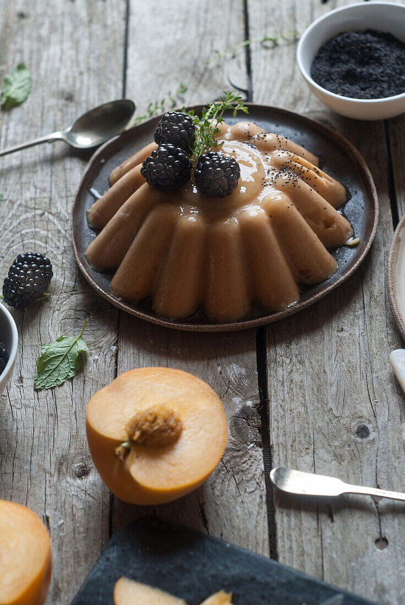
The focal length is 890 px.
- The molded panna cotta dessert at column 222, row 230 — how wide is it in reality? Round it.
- 15 centimeters
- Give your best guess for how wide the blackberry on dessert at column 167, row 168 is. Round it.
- 3 centimeters
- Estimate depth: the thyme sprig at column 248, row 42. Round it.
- 65 centimeters
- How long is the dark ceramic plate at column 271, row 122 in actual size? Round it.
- 19 centimeters
